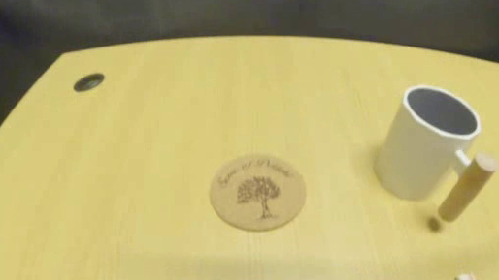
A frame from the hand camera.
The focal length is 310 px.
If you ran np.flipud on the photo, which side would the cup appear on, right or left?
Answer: Right
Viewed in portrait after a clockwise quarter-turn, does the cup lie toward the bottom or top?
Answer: Bottom
